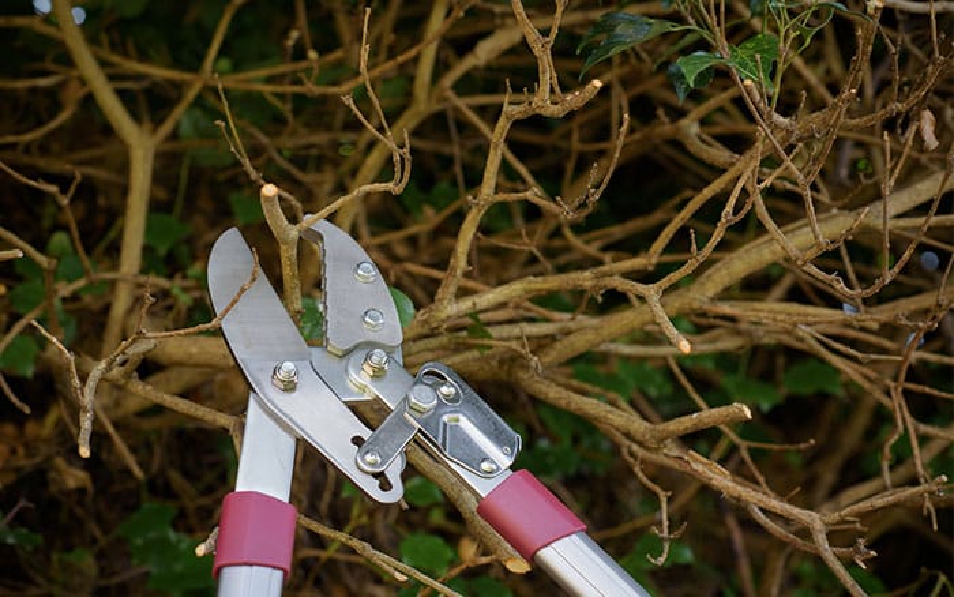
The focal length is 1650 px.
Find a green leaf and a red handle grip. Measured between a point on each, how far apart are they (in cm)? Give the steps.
Green leaf: pixel (622, 34), depth ~ 112.2 cm
Red handle grip: pixel (528, 514), depth ~ 99.5 cm
Gap in the image plane ~ 31.8 cm
Depth gap = 112.2 - 99.5 = 12.7 cm
Total distance = sqrt(gap in the image plane**2 + depth gap**2) = sqrt(31.8**2 + 12.7**2) = 34.2 cm
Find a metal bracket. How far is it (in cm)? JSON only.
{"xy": [443, 425], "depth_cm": 102.9}
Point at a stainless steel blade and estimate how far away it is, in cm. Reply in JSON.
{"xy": [285, 345], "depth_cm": 104.1}
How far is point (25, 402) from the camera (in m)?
1.421
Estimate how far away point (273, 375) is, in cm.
101.0
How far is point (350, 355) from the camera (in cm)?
105.6
